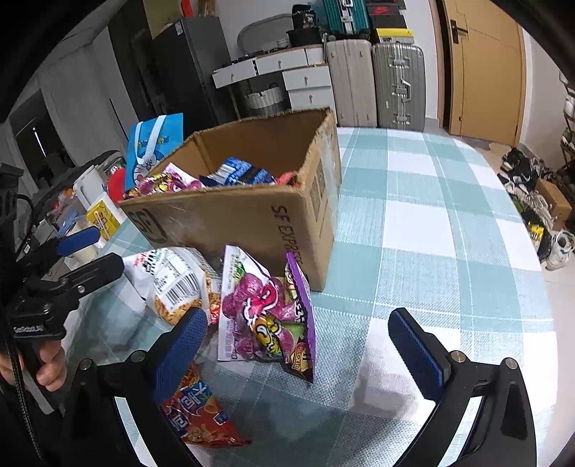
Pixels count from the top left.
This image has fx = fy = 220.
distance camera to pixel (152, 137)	0.491 m
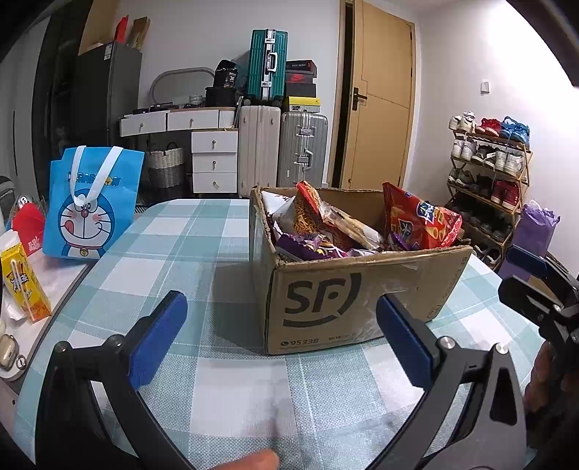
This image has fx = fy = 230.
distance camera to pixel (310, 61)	1.948 m
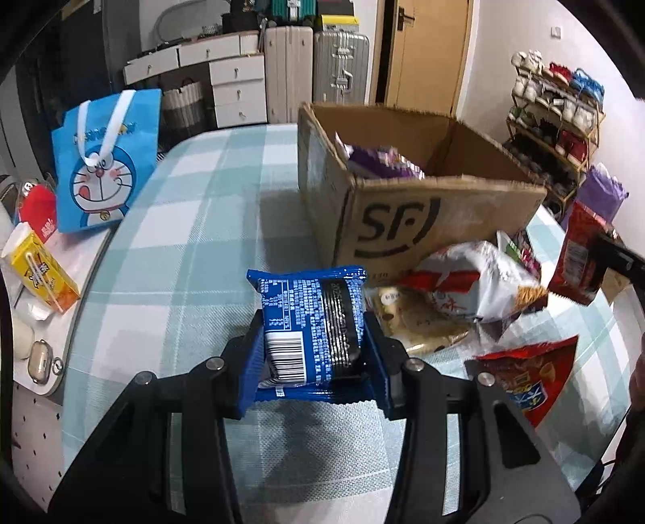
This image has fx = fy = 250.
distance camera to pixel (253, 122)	1.959 m
